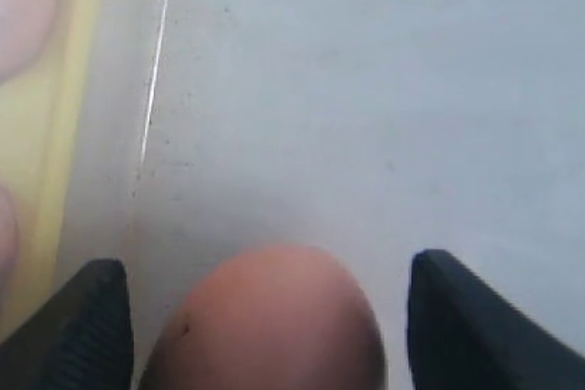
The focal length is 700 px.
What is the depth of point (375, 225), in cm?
14.1
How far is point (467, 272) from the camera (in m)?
0.105
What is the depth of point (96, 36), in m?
0.142
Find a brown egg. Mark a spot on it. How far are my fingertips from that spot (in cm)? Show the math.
Where the fingertips would meet: at (269, 307), depth ≈ 12.0 cm
Brown egg: at (264, 385), depth ≈ 9.3 cm
Forward = object depth − fingertip depth = 9.3 − 12.0 = -2.7 cm
Right of the fingertips ≈ -0.1 cm
Down from the fingertips ≈ 0.3 cm
Total distance = √(forward² + right² + down²) = √((-2.7)² + (-0.1)² + 0.3²) = 2.7 cm
